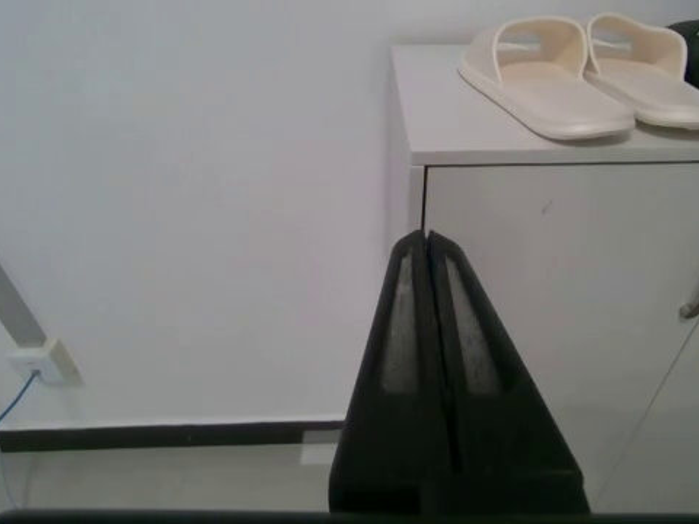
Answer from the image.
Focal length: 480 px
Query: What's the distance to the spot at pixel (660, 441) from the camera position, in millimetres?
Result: 431 mm
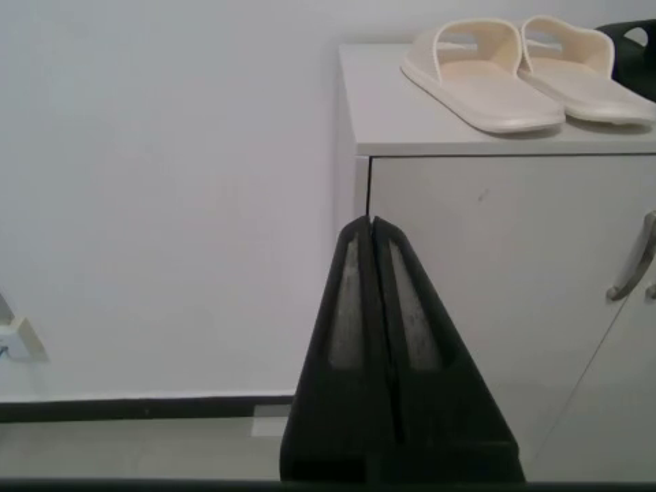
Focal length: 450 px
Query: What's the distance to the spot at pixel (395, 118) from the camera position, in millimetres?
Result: 284 mm
